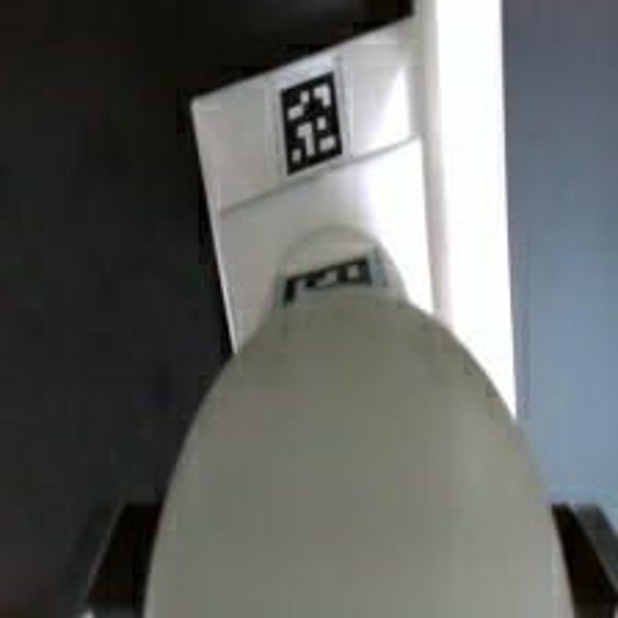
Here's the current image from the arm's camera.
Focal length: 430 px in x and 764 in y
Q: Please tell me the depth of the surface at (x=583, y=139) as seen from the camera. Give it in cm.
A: 18 cm
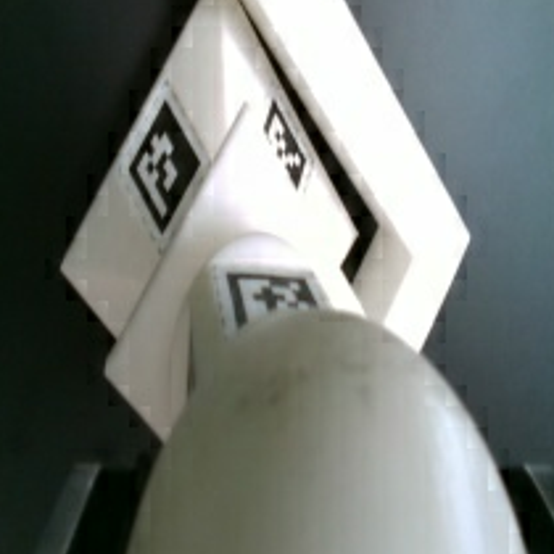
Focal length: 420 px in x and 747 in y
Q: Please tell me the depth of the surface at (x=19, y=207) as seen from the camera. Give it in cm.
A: 16 cm
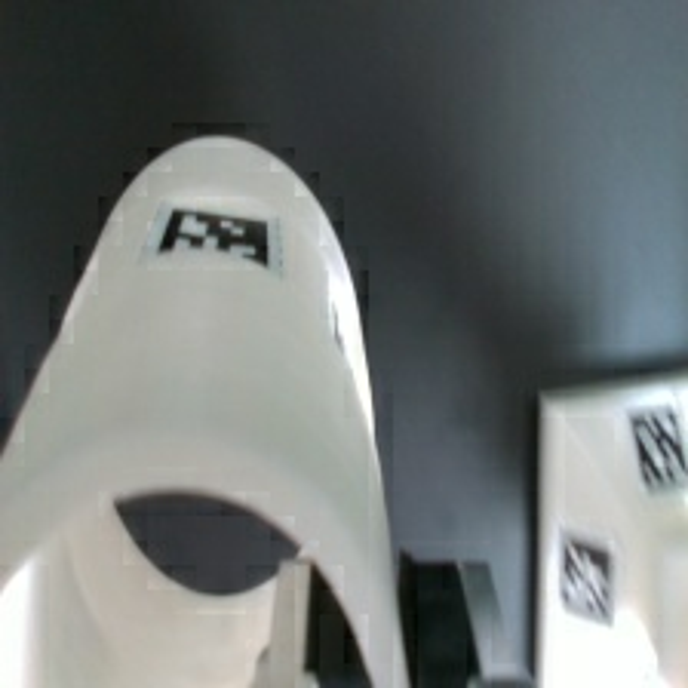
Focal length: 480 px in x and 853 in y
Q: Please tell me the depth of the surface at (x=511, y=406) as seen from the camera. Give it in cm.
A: 21 cm
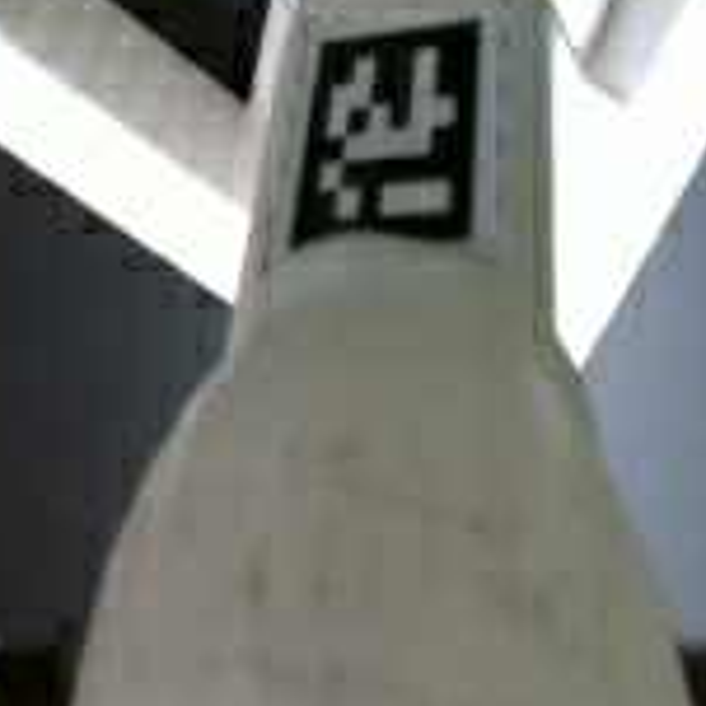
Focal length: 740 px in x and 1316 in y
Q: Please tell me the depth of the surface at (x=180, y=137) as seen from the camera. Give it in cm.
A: 20 cm
